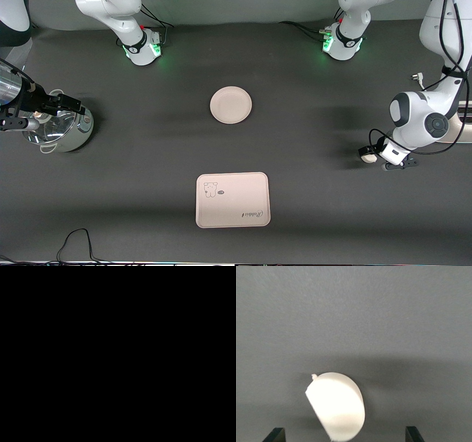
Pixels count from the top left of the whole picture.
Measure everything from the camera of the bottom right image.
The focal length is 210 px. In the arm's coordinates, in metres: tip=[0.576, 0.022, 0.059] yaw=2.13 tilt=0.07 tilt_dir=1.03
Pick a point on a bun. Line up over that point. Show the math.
Bun: pixel (338, 406)
Spot straight below the gripper: (347, 424)
Offset right in the image ≈ -0.007 m
Offset up in the image ≈ 0.017 m
Image right, in the arm's axes = (cos(yaw), sin(yaw)) = (cos(2.13), sin(2.13)) = (-0.531, 0.848)
Image up, in the arm's axes = (-sin(yaw), cos(yaw)) = (-0.848, -0.531)
Move = offset right * image right + offset up * image up = -0.007 * (-0.531, 0.848) + 0.017 * (-0.848, -0.531) = (-0.011, -0.015) m
Goal = tip + move = (0.576, 0.022) + (-0.011, -0.015) = (0.565, 0.007) m
Length of the move = sqrt((-0.011)^2 + (-0.015)^2) = 0.019 m
Lined up already (within 0.02 m)? 0.019 < 0.02, so yes
